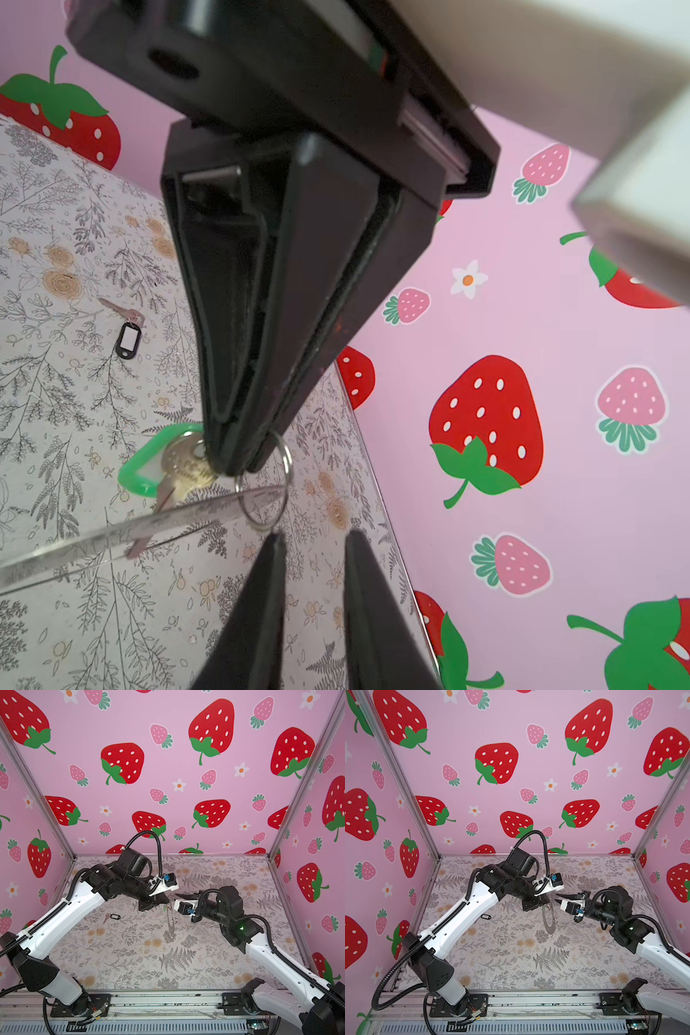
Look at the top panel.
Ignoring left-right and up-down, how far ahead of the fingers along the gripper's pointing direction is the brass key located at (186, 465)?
26mm.
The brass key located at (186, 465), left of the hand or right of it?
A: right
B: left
B: left
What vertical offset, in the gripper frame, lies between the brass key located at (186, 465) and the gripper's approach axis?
Up: 3mm.
